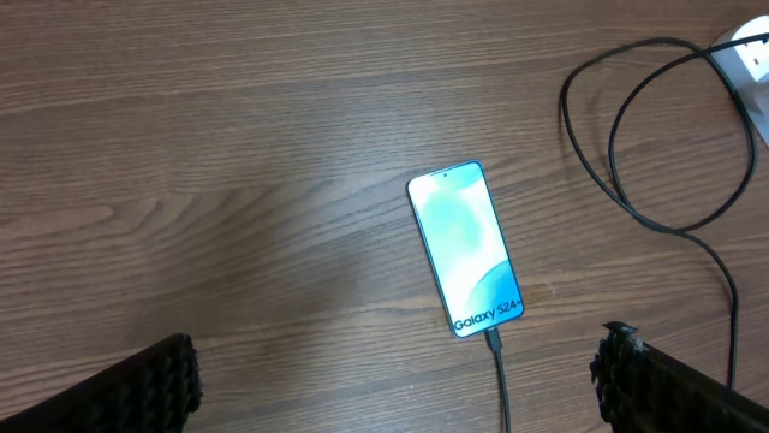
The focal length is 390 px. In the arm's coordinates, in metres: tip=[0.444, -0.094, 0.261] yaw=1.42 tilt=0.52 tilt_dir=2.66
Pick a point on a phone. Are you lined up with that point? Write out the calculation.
Phone: at (449, 194)
Going straight down, the gripper lands at: (330, 263)
Offset right in the picture: about 0.110 m
Offset up in the picture: about 0.064 m
Picture right, in the arm's axes = (cos(yaw), sin(yaw)) = (cos(1.42), sin(1.42)) = (0.150, 0.989)
Picture up, in the arm's axes = (-sin(yaw), cos(yaw)) = (-0.989, 0.150)
Move = offset right * picture right + offset up * picture up = 0.110 * (0.150, 0.989) + 0.064 * (-0.989, 0.150) = (-0.047, 0.118) m
Goal = tip + move = (0.444, -0.094) + (-0.047, 0.118) = (0.397, 0.024) m
Length of the move = sqrt((-0.047)^2 + 0.118^2) = 0.127 m
Lined up (within 0.02 m)? 0.127 >= 0.02, so no
